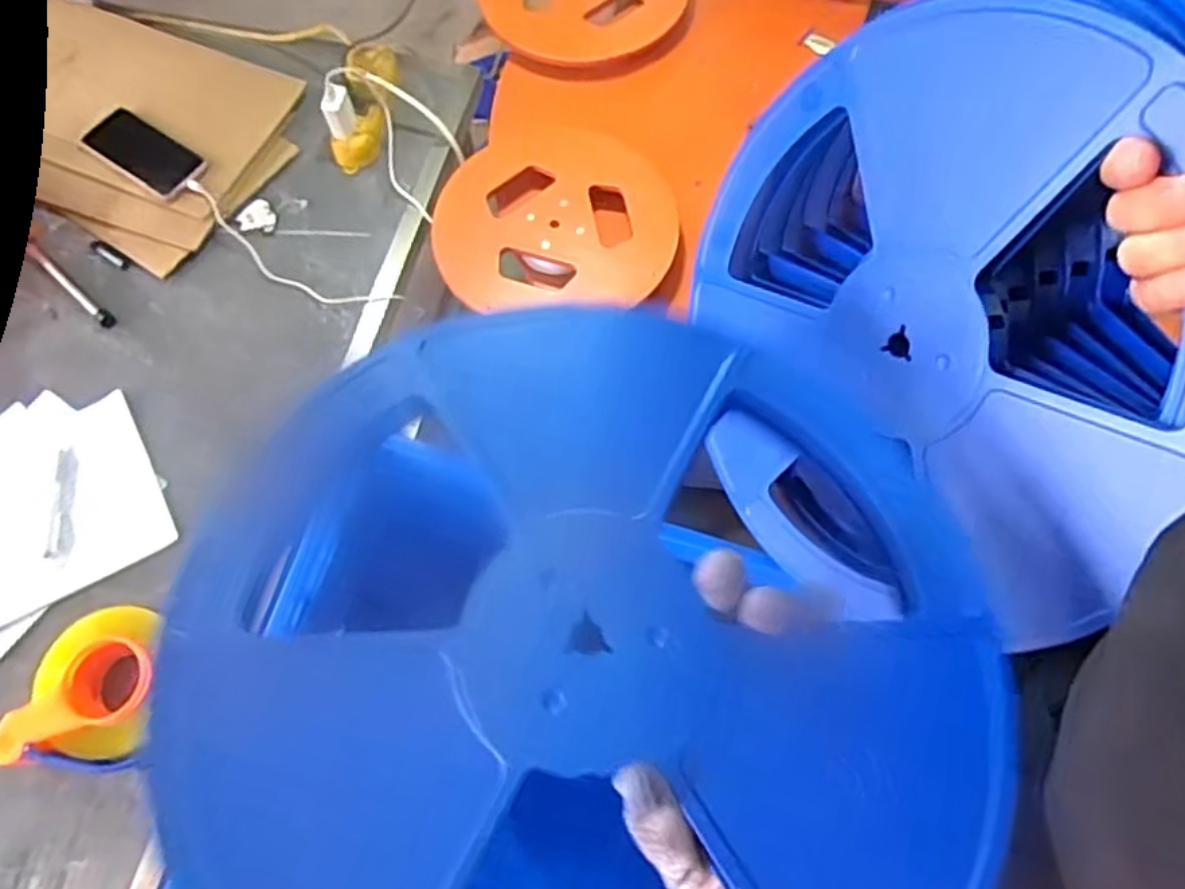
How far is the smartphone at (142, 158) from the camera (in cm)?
99.8
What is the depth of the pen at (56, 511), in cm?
84.7
